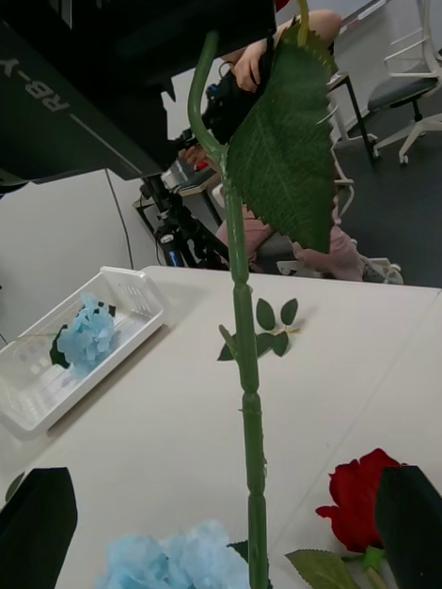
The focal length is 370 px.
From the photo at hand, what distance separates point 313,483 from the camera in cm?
36.4

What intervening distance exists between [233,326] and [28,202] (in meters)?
2.012

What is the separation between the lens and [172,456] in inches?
18.97

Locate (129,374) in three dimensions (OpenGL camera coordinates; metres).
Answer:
(-0.174, -0.152, -0.700)

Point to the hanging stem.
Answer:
[242, 369]

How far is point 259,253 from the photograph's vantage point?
1.659 meters

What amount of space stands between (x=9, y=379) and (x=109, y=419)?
362mm

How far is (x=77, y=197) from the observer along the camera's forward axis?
7.752 feet

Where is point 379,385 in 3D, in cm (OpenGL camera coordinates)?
(17.9, -10.3, -41.7)

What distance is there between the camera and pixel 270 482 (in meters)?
0.387

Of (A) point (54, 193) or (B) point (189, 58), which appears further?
(A) point (54, 193)

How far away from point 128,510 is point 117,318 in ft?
1.772

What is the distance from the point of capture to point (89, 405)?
67.9 centimetres

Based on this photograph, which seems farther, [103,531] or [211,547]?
[103,531]

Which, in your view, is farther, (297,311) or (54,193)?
(54,193)

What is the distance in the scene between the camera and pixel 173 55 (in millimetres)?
136

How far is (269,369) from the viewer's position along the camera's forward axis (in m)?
0.525

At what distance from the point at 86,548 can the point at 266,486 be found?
235 millimetres
